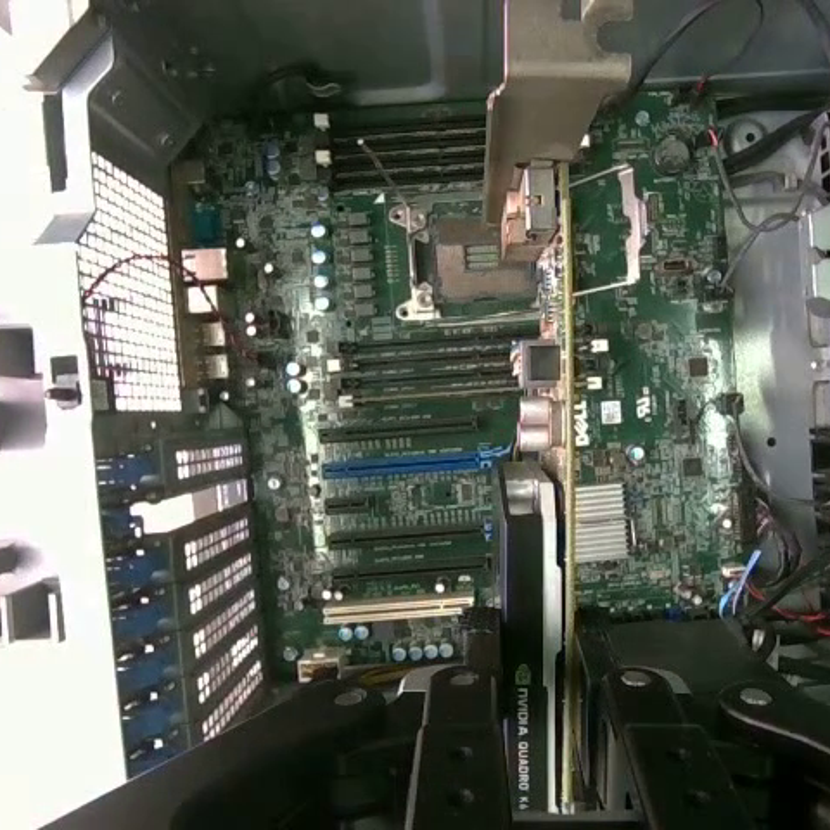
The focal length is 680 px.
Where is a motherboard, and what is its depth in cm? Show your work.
Location: (421, 353)
Endpoints: (226, 404), (730, 355)
Size in the image = √((730 − 226)² + (404 − 355)²) = 506 px
Actual size ≈ 29.4 cm
Depth = focal length × actual size ÷ size in the image = 680 × 29.4 ÷ 506 = 39.5 cm
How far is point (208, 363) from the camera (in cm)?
37.6
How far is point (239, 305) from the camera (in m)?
0.389
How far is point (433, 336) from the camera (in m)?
0.394
